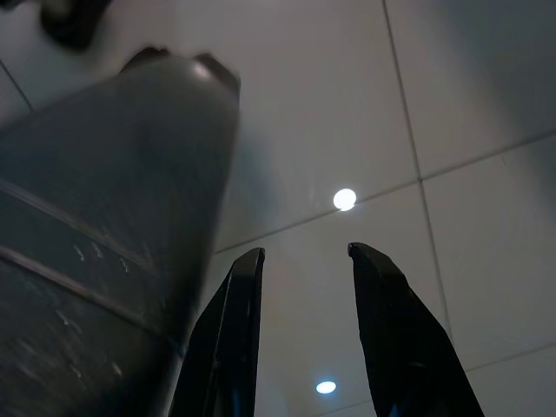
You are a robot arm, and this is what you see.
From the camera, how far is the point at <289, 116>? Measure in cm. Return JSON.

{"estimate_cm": 55.7}

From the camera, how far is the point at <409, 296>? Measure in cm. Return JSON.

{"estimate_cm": 7.9}

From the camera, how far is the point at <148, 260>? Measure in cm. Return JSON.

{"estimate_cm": 8.8}

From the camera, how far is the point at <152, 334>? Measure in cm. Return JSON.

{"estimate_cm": 7.8}

